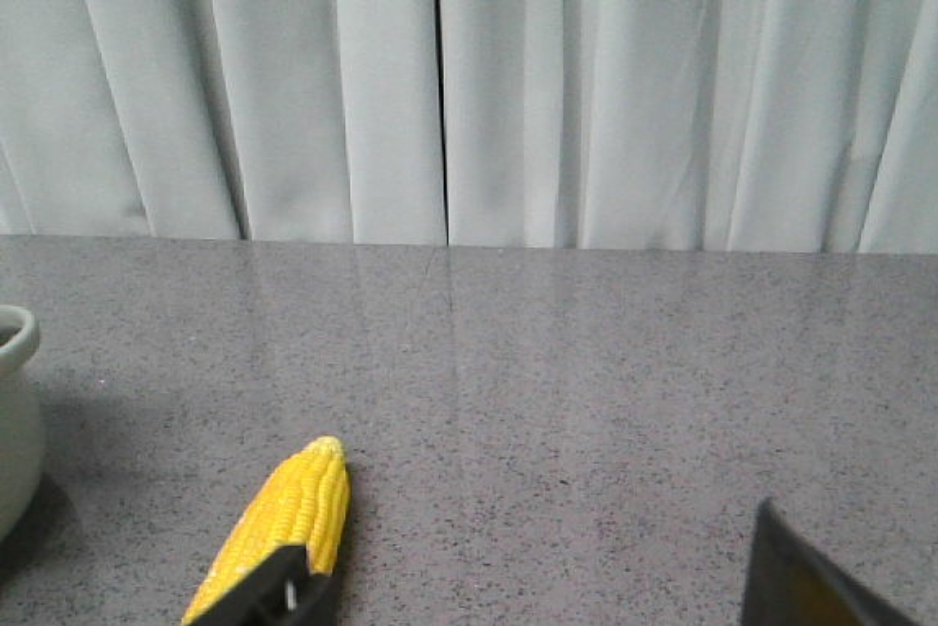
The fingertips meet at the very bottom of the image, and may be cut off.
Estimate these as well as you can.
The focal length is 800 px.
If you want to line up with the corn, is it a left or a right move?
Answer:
Left.
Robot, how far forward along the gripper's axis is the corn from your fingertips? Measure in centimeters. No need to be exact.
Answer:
23 cm.
